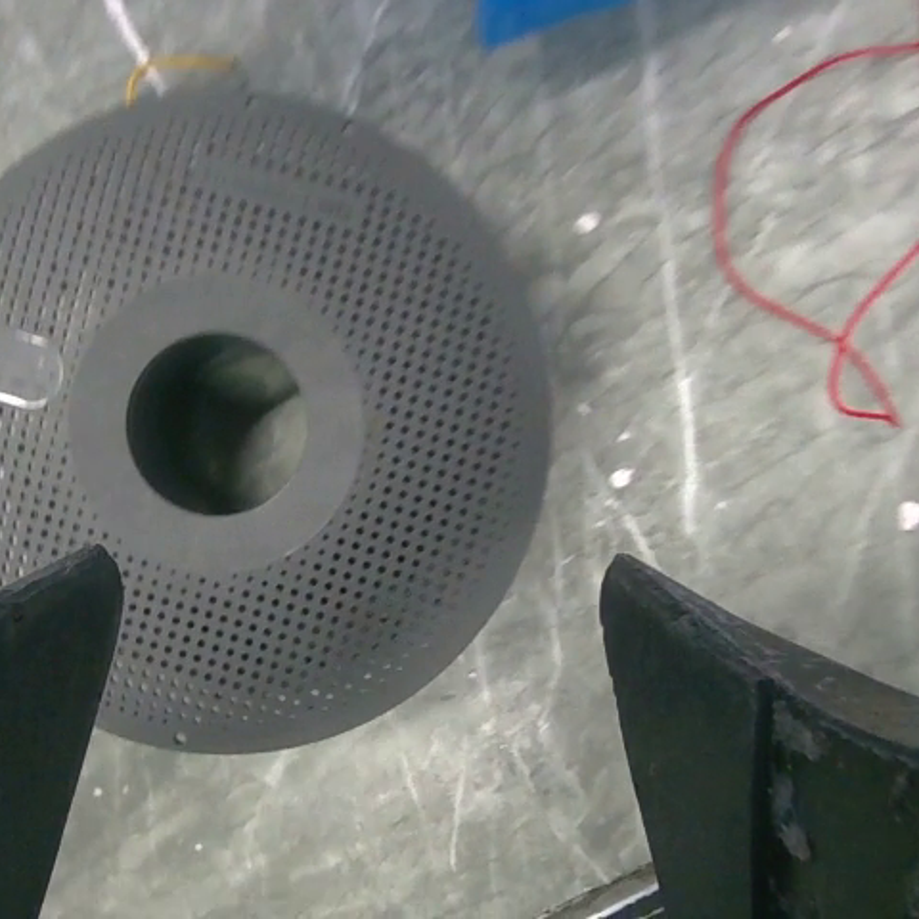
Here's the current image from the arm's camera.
For alignment with the dark grey perforated spool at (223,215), what lateral step should the arm take?

5cm to the left

How far ahead of your fingertips is the dark grey perforated spool, counting only the way the gripper faces?

Roughly 13cm

